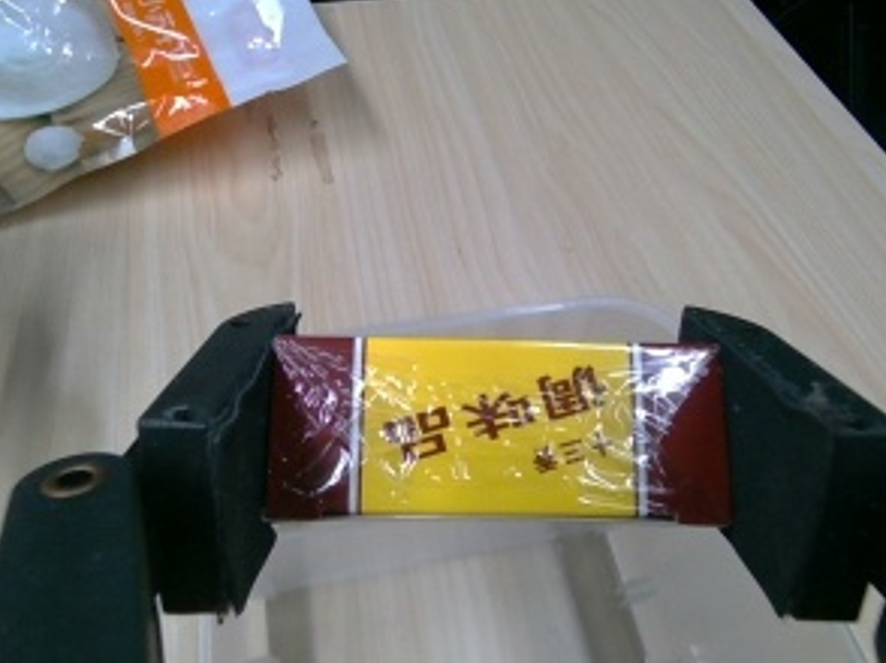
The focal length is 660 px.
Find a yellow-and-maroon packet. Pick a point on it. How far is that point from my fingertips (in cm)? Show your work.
Where the fingertips would meet: at (472, 352), depth ≈ 11.2 cm
Yellow-and-maroon packet: at (438, 429), depth ≈ 8.0 cm
Ahead = object depth - fingertip depth = 8.0 - 11.2 = -3.2 cm
Right of the fingertips ≈ -0.7 cm
Down from the fingertips ≈ 0.7 cm
Straight-line distance = √(ahead² + right² + down²) = √((-3.2)² + (-0.7)² + 0.7²) = 3.3 cm
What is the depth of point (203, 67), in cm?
32.6
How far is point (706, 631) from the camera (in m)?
0.201
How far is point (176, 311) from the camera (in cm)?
28.7
